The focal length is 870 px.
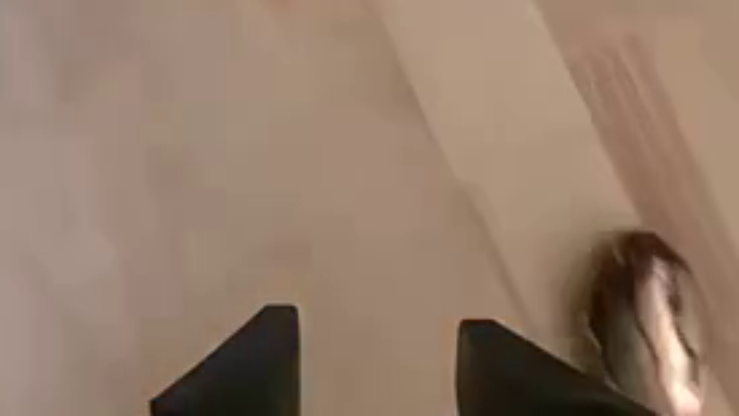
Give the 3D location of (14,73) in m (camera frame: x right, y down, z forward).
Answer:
(-0.095, -0.036, 0.226)

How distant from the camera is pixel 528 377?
0.283 feet

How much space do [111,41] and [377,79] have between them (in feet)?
0.243

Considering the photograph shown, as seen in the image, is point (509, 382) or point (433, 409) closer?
point (509, 382)

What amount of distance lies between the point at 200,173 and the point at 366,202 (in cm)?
4.6

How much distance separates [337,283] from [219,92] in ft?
0.201

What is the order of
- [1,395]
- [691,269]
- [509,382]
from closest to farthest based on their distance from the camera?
[509,382]
[1,395]
[691,269]

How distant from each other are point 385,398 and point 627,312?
73mm

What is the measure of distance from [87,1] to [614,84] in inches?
6.02

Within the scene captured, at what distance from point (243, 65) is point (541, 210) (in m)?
0.093

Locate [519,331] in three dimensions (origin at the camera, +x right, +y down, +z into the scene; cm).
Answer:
(4.1, 3.4, 24.4)

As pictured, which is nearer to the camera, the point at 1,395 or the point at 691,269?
the point at 1,395

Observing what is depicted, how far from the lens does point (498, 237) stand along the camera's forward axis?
0.810 feet

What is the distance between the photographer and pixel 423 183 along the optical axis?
245 mm

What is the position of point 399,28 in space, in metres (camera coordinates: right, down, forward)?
(0.008, -0.052, 0.250)

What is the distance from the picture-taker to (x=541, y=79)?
0.257 metres

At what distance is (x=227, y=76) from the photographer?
9.37 inches

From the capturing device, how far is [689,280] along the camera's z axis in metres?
0.256

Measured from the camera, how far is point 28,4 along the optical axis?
230 millimetres

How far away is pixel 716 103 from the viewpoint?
0.267 m

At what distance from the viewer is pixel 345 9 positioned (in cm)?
24.8

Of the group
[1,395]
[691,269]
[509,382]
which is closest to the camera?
[509,382]
